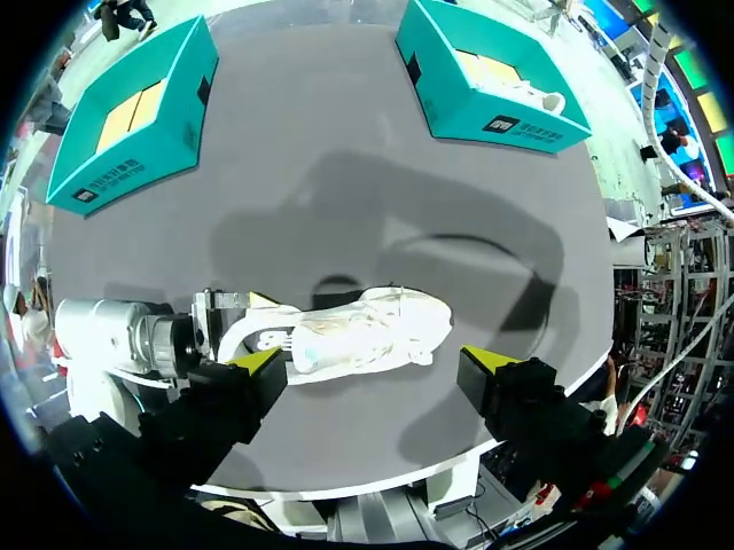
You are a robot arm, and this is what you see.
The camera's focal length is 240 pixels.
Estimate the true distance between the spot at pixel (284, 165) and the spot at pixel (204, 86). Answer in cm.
Around 25.7 centimetres, point to point.

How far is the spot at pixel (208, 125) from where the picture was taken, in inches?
Close to 11.9 inches.

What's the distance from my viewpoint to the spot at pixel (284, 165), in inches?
Close to 12.8 inches.

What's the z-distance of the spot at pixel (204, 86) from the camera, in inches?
Roughly 10.8 inches from the viewpoint.

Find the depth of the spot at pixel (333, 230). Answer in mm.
It's about 335 millimetres away.

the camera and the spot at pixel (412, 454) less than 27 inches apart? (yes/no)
Yes.

